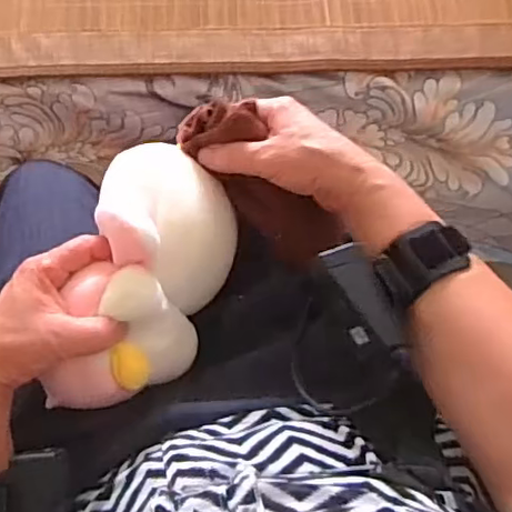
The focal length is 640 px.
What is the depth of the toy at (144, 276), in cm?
45.8
